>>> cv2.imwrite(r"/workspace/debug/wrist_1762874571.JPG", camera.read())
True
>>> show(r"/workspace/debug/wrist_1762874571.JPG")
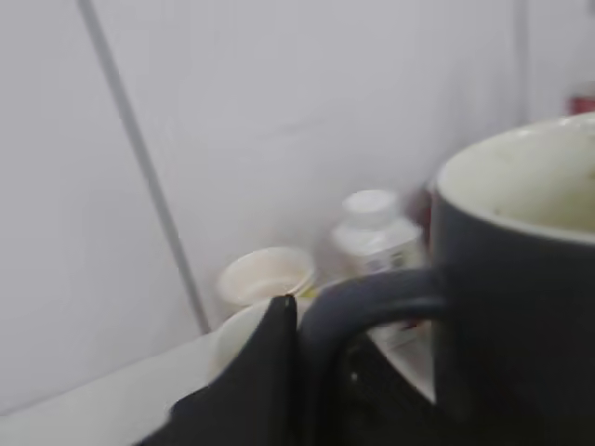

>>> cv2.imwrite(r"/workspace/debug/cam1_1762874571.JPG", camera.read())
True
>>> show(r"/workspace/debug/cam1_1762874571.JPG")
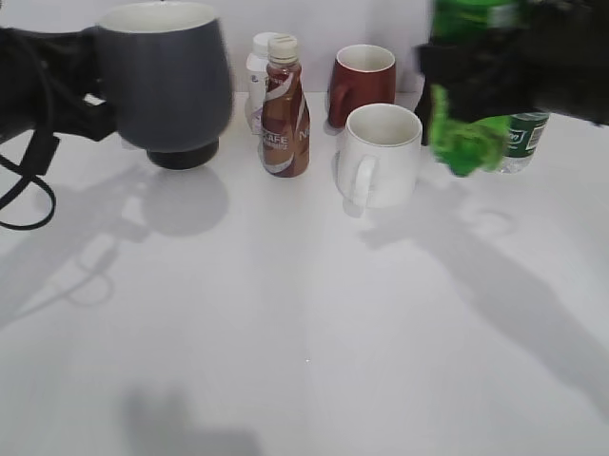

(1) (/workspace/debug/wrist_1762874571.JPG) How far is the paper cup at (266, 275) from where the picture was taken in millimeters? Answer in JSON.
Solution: {"value_mm": 373}
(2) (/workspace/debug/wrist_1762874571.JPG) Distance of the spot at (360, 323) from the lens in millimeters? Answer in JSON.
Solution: {"value_mm": 92}
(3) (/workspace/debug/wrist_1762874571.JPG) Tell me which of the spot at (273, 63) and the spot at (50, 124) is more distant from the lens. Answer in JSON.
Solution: {"value": "spot at (273, 63)"}
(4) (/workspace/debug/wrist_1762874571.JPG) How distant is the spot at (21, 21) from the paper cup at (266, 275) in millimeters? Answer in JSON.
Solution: {"value_mm": 246}
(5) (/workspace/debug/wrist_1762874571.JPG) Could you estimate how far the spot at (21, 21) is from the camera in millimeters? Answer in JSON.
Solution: {"value_mm": 302}
